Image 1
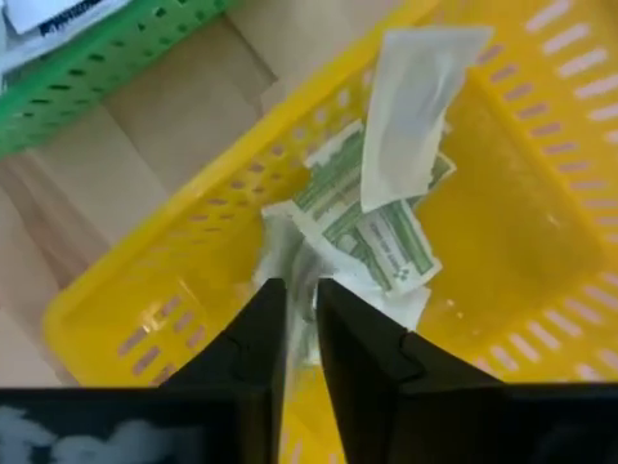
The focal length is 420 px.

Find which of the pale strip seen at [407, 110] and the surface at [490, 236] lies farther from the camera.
The surface at [490, 236].
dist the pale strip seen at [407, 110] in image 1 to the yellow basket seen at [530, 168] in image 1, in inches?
Roughly 2.5 in.
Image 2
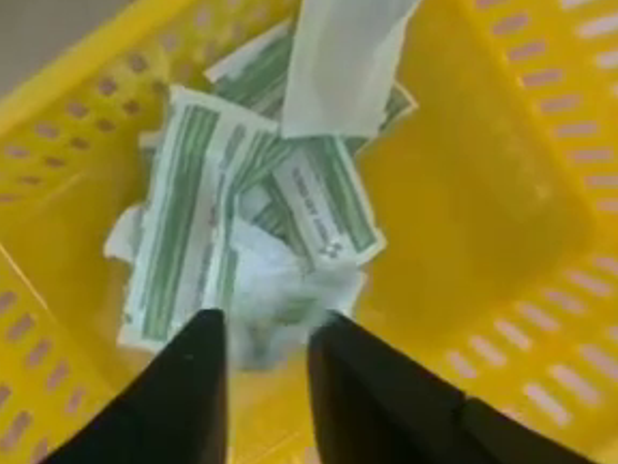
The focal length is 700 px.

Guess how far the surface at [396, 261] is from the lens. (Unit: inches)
Roughly 7.0 in.
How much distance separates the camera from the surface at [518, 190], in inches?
Roughly 7.1 in.
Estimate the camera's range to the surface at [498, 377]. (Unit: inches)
Roughly 6.4 in.
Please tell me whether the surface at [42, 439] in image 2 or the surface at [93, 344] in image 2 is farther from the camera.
The surface at [93, 344] in image 2.
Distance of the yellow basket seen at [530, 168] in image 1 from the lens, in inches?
Roughly 5.7 in.
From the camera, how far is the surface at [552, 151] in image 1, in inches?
Roughly 5.3 in.
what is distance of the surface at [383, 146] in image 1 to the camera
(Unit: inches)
Roughly 4.4 in.
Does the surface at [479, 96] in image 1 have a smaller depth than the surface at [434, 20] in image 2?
Yes.
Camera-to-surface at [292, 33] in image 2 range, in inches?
Roughly 6.1 in.
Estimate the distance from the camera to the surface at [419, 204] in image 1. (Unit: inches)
Roughly 5.8 in.
